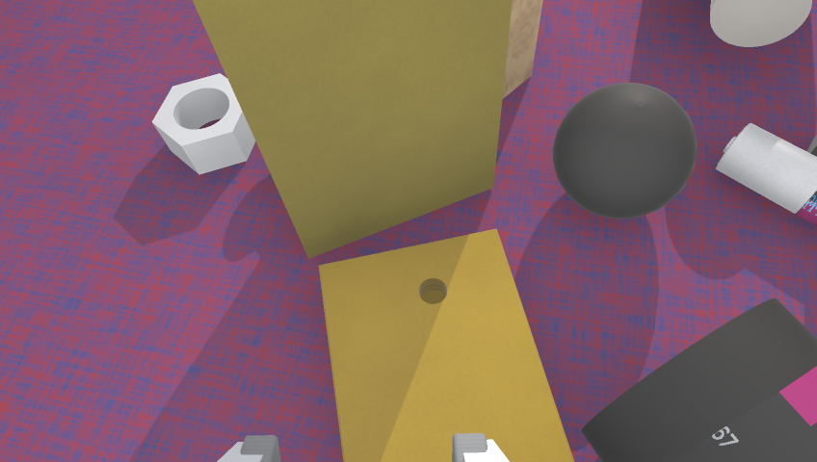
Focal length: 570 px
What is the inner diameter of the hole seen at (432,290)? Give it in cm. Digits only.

0.9

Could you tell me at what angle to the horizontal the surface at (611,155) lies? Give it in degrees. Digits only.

49

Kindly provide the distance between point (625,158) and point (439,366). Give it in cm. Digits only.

7.9

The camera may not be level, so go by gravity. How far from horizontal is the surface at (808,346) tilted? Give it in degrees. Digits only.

31

